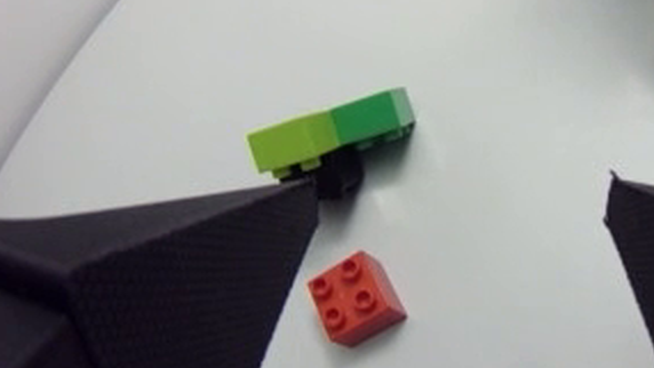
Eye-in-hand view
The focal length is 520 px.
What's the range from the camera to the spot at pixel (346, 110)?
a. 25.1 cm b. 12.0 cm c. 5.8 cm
a
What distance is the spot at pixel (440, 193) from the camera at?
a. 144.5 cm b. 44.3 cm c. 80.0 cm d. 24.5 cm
d
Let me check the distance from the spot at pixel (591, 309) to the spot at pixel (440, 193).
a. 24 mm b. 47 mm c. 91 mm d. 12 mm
c
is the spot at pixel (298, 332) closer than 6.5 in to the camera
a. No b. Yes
a
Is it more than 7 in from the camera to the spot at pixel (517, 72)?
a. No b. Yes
b
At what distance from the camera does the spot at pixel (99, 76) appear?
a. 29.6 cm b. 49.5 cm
b
